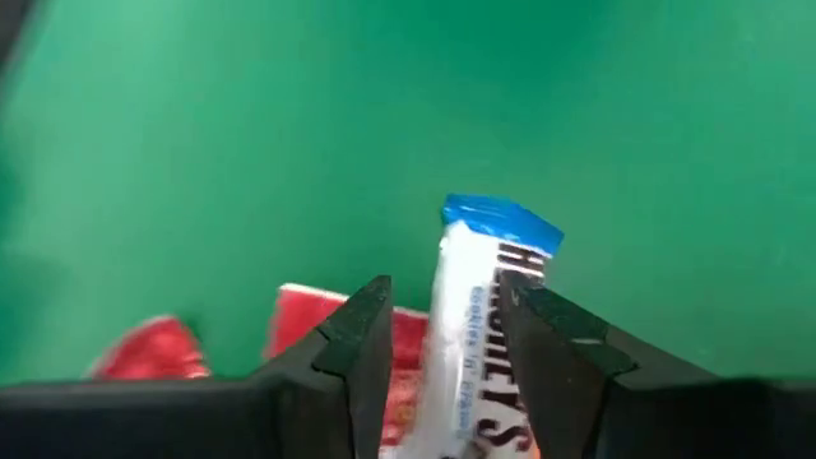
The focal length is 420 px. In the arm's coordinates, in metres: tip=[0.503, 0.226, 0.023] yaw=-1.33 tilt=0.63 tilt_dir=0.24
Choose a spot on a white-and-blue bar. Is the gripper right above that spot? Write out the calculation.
White-and-blue bar: at (478, 318)
Going straight down, the gripper lands at: (443, 300)
Gap right in the image ≈ 0.009 m
Gap up in the image ≈ -0.005 m
Image right, in the arm's axes = (cos(yaw), sin(yaw)) = (cos(-1.33), sin(-1.33)) = (0.238, -0.971)
Image up, in the arm's axes = (-sin(yaw), cos(yaw)) = (0.971, 0.238)
Move = gap right * image right + gap up * image up = 0.009 * (0.238, -0.971) + (-0.005) * (0.971, 0.238) = (-0.003, -0.010) m
New position = tip + move = (0.503, 0.226) + (-0.003, -0.010) = (0.500, 0.216) m
Length of the move = sqrt((-0.003)^2 + (-0.010)^2) = 0.010 m
Lined up (within 0.02 m)? 0.010 < 0.02, so yes
